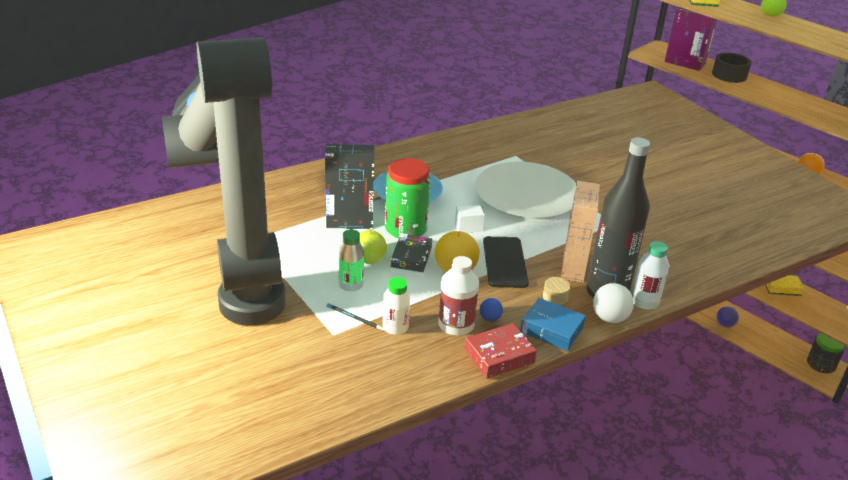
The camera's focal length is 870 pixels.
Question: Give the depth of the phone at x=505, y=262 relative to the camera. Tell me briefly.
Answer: Approximately 1.60 metres.

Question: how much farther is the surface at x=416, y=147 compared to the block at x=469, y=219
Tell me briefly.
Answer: That's about 0.28 metres.

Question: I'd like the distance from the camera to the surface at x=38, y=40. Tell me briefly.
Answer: The camera is 3.73 metres from the surface at x=38, y=40.

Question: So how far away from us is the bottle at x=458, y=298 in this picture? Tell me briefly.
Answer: The bottle at x=458, y=298 sits about 1.39 metres away.

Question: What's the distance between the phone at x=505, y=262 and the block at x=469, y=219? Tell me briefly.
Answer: approx 0.12 metres

